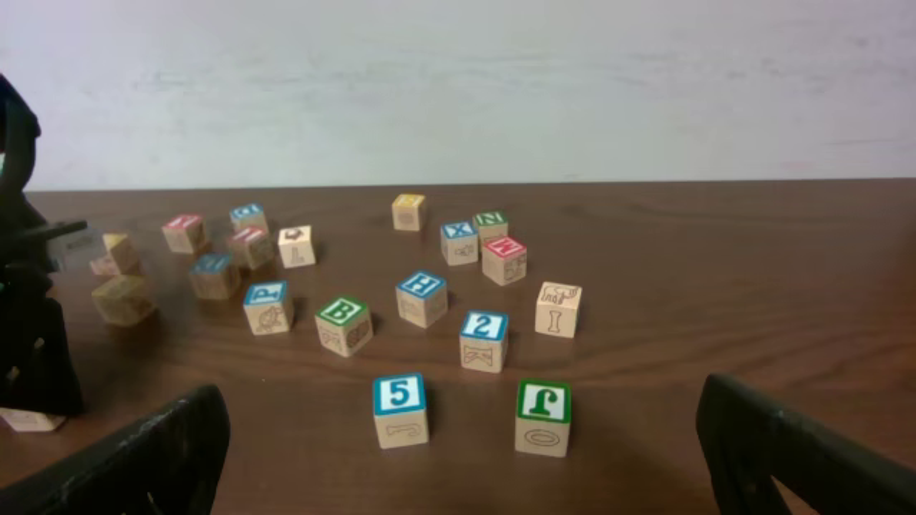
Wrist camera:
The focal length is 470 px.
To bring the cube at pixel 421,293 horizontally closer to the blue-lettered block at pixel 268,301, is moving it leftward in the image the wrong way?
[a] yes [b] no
[b] no
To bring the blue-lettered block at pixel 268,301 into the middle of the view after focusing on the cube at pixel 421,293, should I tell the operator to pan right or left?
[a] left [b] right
[a] left
